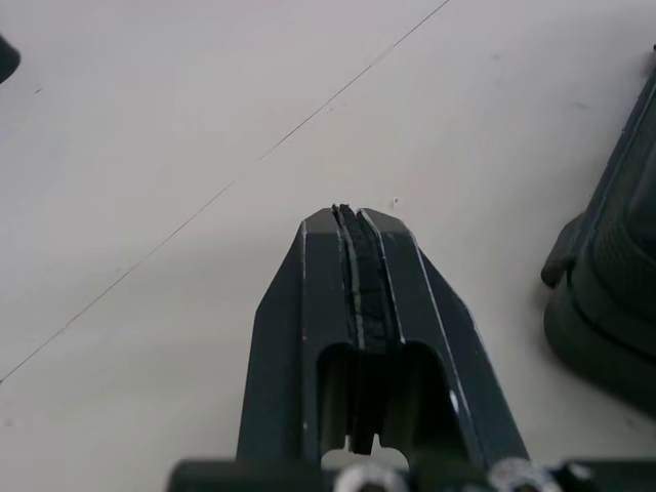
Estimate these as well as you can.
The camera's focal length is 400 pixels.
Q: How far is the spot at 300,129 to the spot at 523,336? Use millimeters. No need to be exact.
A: 139 millimetres
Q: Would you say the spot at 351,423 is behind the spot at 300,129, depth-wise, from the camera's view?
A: no
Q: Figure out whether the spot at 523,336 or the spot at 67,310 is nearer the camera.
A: the spot at 523,336
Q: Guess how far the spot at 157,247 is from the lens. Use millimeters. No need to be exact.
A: 167 millimetres
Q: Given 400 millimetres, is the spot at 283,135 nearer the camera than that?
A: yes
